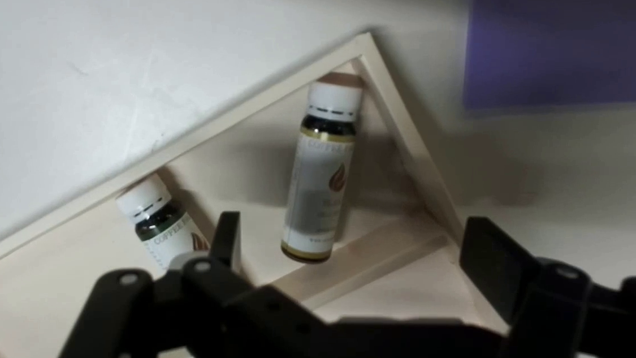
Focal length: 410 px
**If you guide a person facing the camera toward the bottle seen at (167, 229) by clock directions, with 12 straight ahead, is it closer to 9 o'clock or 3 o'clock?**
3 o'clock

**Gust hitting the bottle seen at (167, 229) on its centre-facing side: would it move left or right in the photo?**
Left

**Does the cap seen at (142, 200) appear somewhere other than right of the photo's centre?**
Yes

